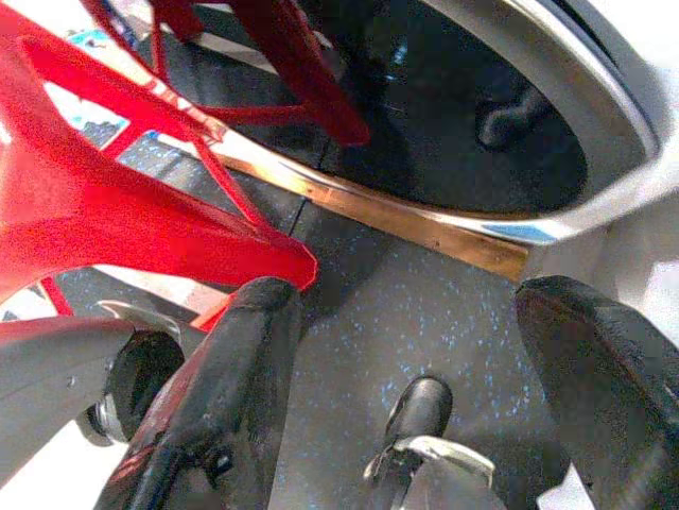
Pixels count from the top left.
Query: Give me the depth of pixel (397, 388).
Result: around 62.0 centimetres
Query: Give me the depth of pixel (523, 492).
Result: around 57.1 centimetres
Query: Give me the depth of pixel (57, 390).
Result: around 25.0 centimetres
